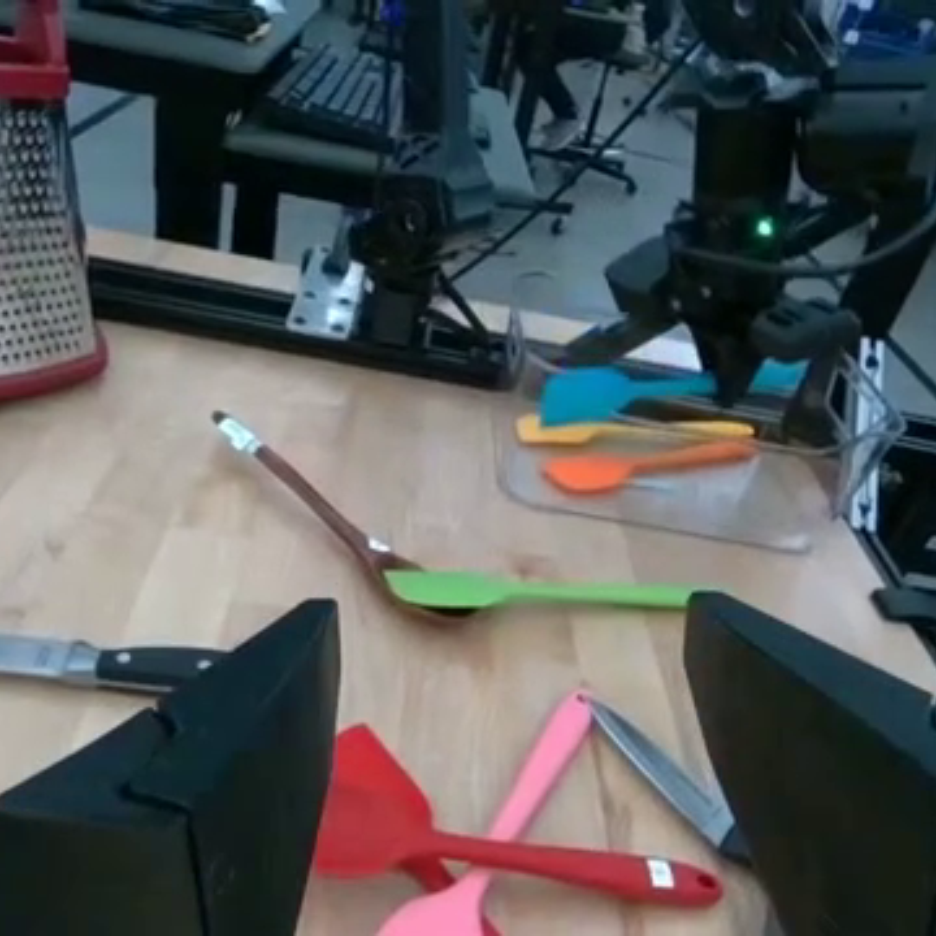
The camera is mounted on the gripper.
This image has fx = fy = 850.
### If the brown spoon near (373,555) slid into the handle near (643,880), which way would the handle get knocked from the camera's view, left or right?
right

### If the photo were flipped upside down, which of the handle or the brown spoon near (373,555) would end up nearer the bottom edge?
the brown spoon

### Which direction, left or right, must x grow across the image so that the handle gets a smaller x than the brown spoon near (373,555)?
left

